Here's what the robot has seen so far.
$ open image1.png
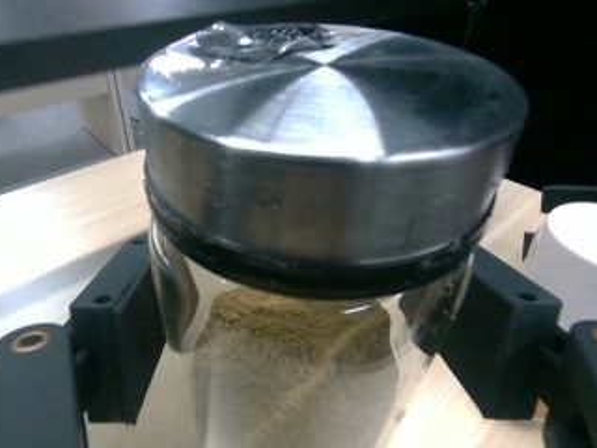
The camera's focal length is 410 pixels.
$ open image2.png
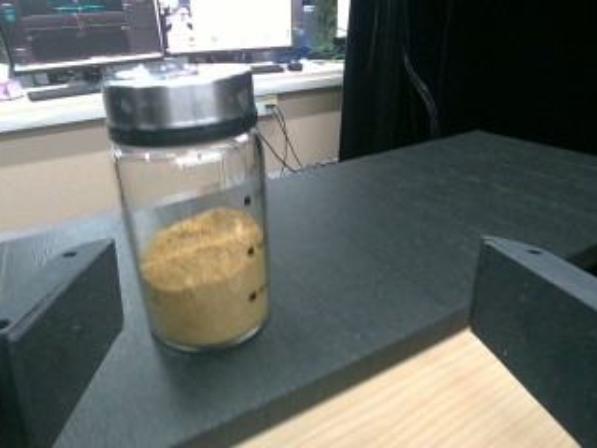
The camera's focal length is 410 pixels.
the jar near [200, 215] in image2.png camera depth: 5.7 inches
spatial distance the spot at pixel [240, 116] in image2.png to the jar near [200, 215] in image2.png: 1.5 inches
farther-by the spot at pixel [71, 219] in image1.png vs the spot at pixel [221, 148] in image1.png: 14.8 inches
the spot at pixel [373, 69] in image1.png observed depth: 2.6 inches
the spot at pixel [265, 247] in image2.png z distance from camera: 6.7 inches
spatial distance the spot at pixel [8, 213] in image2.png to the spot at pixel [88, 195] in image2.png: 11.7 inches
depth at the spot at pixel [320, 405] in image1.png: 2.7 inches
